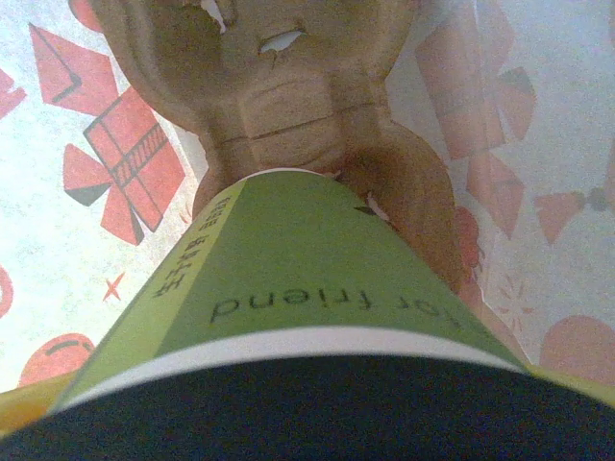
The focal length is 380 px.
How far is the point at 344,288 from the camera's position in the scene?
0.183 feet

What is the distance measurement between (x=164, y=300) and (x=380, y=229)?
1.91 inches

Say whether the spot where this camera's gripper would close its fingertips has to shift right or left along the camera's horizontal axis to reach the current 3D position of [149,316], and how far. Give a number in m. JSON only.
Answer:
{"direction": "left", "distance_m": 0.024}

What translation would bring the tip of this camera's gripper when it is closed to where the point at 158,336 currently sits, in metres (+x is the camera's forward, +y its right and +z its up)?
(-0.045, -0.020, 0.022)

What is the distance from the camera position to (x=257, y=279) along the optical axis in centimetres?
5.7

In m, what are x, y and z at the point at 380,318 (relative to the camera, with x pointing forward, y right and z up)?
(0.050, 0.010, -0.012)

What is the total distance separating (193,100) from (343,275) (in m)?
0.109

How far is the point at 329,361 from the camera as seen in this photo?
1.69 inches

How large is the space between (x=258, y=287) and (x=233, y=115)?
0.103 meters

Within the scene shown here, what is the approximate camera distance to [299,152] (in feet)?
0.466

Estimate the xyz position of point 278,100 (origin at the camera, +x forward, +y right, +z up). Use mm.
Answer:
(137, -9, 48)

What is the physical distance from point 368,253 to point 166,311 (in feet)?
0.118

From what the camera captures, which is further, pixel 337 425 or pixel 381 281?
pixel 381 281

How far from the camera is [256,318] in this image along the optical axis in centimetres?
4.8

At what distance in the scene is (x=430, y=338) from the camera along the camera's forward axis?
48mm

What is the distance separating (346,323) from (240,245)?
28mm

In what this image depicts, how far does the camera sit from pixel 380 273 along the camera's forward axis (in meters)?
0.063

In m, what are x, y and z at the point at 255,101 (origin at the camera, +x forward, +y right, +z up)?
(0.139, -0.018, 0.048)

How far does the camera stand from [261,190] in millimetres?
100

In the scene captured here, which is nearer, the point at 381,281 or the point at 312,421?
the point at 312,421

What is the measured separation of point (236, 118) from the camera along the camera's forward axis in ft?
0.465

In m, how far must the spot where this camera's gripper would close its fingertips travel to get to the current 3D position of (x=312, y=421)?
0.056

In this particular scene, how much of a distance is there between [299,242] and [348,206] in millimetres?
28
